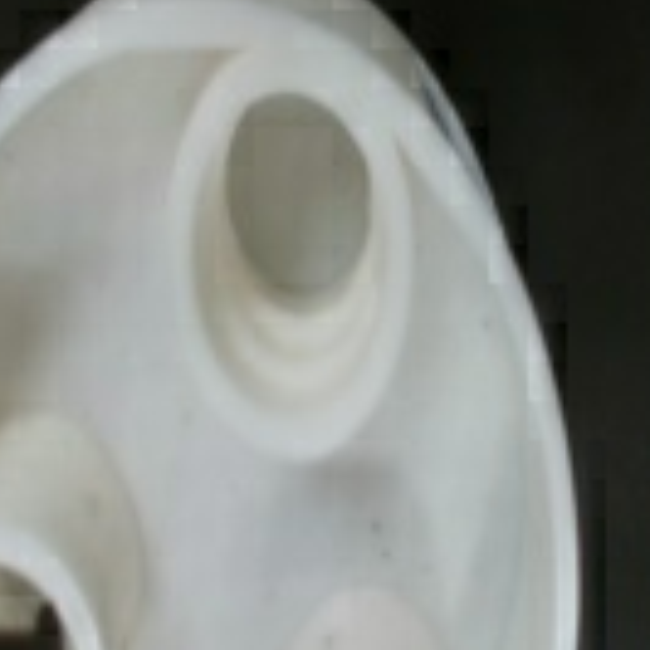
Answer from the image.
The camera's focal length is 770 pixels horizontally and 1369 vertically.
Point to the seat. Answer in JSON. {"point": [227, 471]}
